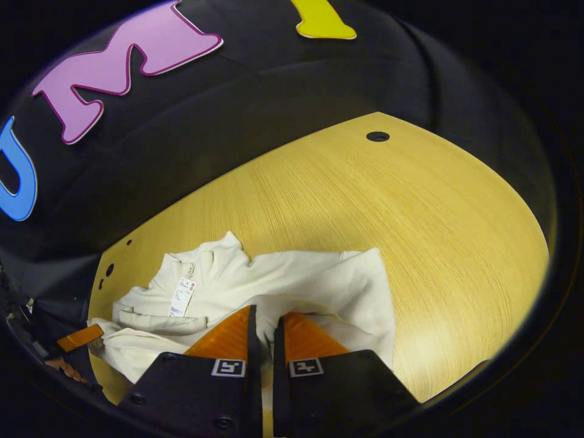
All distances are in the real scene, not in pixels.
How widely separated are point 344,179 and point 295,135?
231 mm

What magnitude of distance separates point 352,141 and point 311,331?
0.450 m

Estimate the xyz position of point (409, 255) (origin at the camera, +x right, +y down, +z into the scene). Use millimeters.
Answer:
(150, 49, 211)

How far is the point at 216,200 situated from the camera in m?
0.424

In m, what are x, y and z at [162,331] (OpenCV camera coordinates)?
(-0.196, 0.205, 0.207)

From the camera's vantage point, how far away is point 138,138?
10.45 inches

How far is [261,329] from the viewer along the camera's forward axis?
97 millimetres

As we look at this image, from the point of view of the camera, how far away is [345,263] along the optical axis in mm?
216

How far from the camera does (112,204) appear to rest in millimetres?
344

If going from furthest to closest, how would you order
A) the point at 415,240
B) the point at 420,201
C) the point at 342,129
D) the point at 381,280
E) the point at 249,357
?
1. the point at 342,129
2. the point at 420,201
3. the point at 415,240
4. the point at 381,280
5. the point at 249,357

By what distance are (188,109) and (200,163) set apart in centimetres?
16.5

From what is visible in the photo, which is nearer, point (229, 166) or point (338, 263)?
point (338, 263)

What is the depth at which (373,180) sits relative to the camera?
0.314 meters

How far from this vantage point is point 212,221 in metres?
0.378

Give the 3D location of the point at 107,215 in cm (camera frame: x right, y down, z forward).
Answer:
(-50.7, -1.6, 35.9)

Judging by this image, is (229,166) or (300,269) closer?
(300,269)

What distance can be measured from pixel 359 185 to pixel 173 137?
376 millimetres

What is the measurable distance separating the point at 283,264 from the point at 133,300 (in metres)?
0.335

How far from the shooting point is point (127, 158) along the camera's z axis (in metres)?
0.284

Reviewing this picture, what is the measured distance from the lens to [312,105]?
0.405 metres

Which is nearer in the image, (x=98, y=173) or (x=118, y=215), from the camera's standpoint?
(x=98, y=173)

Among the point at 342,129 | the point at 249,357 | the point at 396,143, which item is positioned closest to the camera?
the point at 249,357

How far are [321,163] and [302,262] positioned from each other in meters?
0.251
